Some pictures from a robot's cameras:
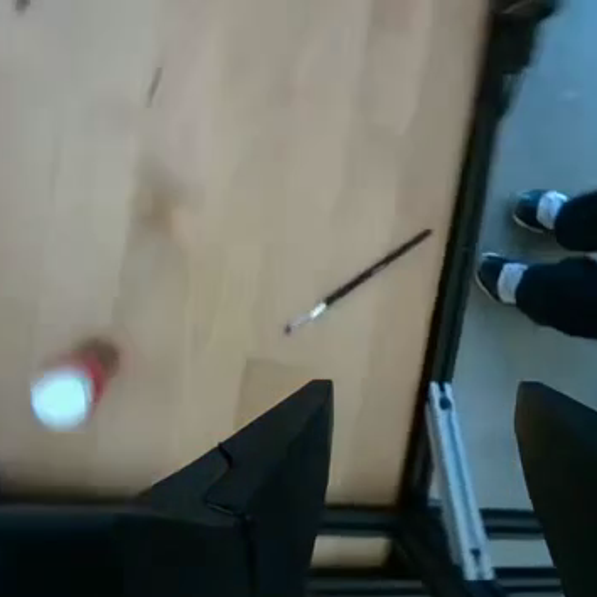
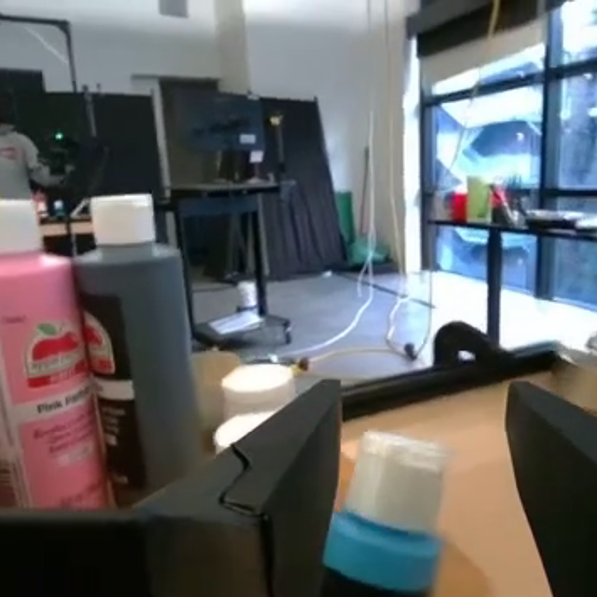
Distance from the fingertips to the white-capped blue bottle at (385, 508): 47 mm.
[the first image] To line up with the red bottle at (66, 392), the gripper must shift left.
